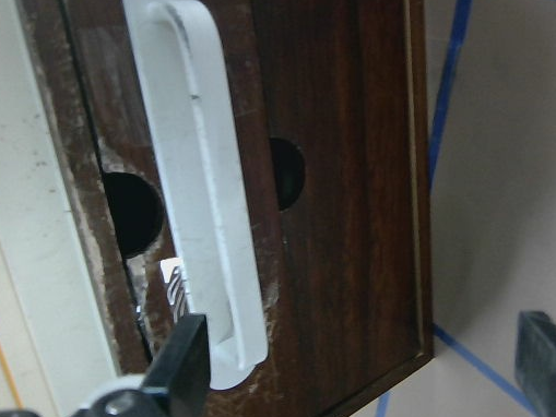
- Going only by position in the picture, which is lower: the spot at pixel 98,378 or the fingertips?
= the spot at pixel 98,378
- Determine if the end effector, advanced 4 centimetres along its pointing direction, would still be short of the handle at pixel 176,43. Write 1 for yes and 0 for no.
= 1
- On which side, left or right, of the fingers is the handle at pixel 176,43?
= left
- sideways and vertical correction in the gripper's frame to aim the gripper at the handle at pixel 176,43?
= 7.2 centimetres to the left, 8.7 centimetres up
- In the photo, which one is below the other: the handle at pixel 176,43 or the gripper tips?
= the gripper tips
